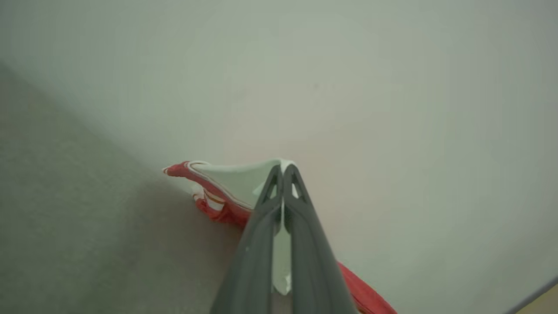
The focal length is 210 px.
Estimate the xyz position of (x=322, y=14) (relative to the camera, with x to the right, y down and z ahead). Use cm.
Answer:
(7.4, -26.7, 36.3)

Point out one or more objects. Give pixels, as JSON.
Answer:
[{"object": "garment", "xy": [231, 181]}]

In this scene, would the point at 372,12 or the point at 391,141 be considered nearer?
the point at 372,12

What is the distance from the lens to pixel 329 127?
17.32 inches

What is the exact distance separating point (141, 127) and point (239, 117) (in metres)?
0.177

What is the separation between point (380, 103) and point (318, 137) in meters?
0.149

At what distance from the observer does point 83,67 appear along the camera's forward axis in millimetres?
320

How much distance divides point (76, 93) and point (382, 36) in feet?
1.816

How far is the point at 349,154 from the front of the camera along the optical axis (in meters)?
0.473

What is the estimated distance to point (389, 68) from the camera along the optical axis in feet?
1.372

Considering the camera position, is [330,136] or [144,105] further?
[330,136]

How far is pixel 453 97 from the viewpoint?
45.3 cm

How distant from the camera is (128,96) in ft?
1.148

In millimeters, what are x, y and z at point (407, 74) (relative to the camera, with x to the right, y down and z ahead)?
(264, -190, 427)

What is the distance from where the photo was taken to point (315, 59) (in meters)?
0.387

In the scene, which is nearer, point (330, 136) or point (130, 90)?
point (130, 90)

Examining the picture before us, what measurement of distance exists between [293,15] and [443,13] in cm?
30.3

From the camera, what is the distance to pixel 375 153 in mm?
480
